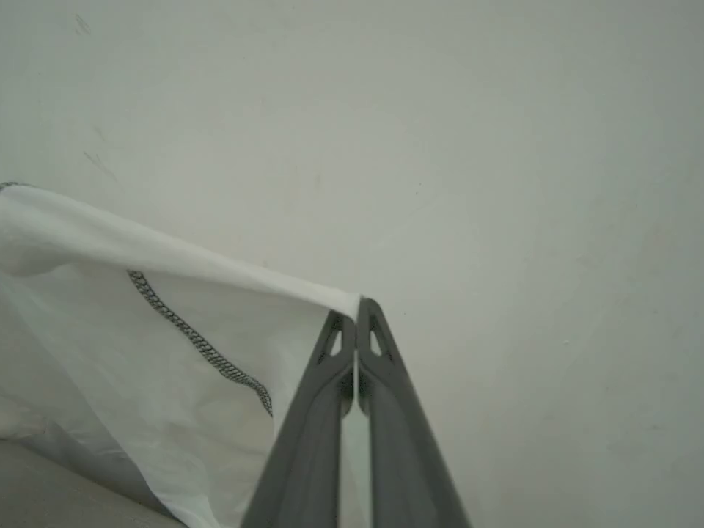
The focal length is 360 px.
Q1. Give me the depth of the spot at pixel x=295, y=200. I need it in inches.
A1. About 9.4 inches from the camera.

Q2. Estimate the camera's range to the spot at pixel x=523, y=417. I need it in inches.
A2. Maybe 10.5 inches.

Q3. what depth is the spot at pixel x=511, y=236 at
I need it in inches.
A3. The spot at pixel x=511, y=236 sits about 8.6 inches away.

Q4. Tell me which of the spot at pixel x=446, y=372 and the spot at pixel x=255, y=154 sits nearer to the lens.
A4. The spot at pixel x=255, y=154 is closer.

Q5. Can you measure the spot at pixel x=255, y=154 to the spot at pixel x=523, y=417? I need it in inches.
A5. About 10.6 inches.

